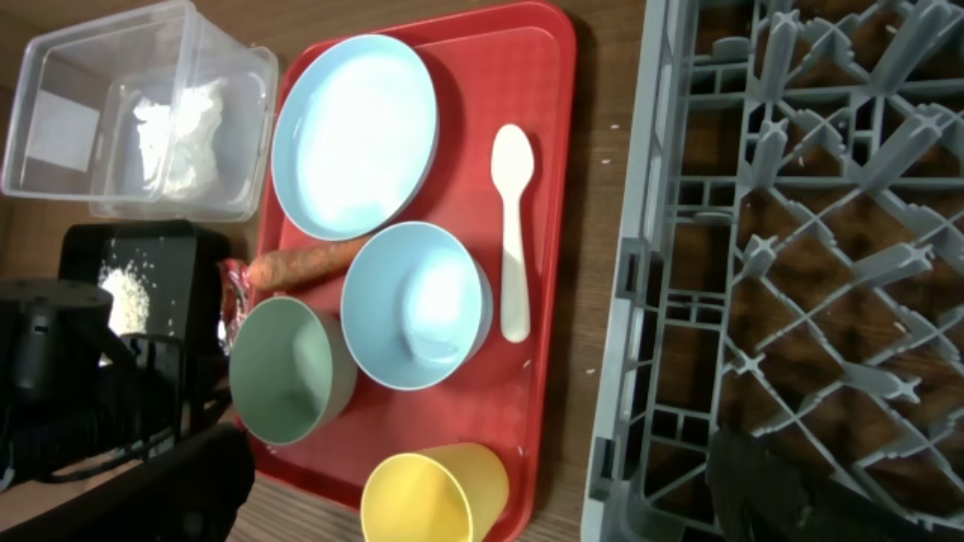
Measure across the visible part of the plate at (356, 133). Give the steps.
Real span: about 18.4 cm
Opposite edges: (322, 238), (389, 38)
Apparent span = sqrt((389 - 322)^2 + (238 - 38)^2) = 211 px
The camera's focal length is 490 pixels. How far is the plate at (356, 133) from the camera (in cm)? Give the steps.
Distance = focal length * real span / apparent span = 490 * 18.4 / 211 = 42.7 cm
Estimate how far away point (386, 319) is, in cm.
38.8
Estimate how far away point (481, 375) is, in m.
0.363
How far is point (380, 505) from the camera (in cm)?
30.1
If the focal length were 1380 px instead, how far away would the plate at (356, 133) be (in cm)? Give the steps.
Distance = focal length * real span / apparent span = 1380 * 18.4 / 211 = 120.3 cm
